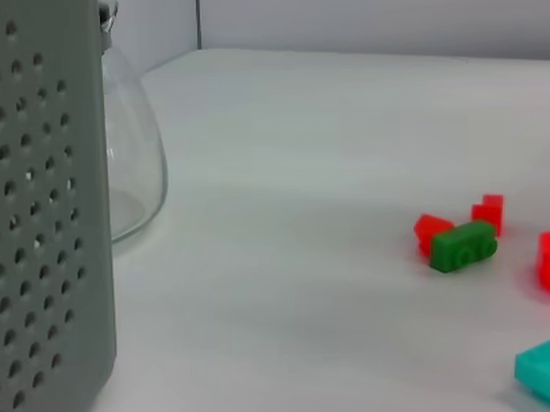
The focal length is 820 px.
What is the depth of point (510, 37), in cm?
74.5
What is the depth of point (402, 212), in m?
0.44
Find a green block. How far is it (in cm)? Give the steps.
Position in the image: (469, 243)
Endpoints: (430, 259), (494, 233)
Span in pixels = sqrt((494 - 430)^2 + (259 - 233)^2) = 69 px
Real span: about 3.2 cm
Distance = focal length * real span / span in pixels = 820 * 3.2 / 69 = 38.0 cm
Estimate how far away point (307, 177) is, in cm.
49.6
